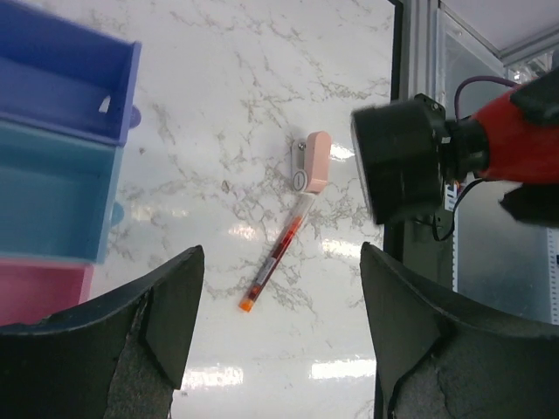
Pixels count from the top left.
remaining stroke from the gripper tips to the light blue bin at 58,178: 4.0 in
gripper approach distance the purple-blue bin at 63,67: 6.6 in
the light blue bin at 58,178 left/right of gripper: Left
the purple-blue bin at 63,67 horizontal side vs hand: Left
